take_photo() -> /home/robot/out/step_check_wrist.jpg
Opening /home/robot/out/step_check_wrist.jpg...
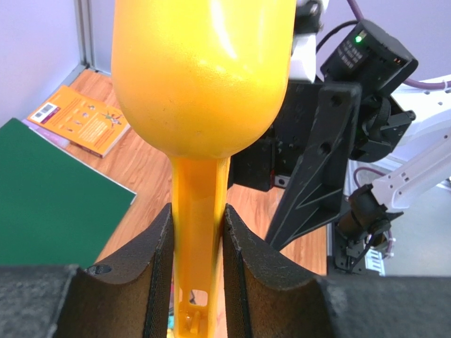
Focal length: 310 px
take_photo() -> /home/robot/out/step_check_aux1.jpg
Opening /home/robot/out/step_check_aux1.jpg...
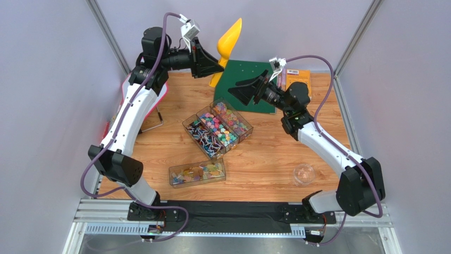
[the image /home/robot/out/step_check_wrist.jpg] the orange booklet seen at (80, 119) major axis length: 199 millimeters
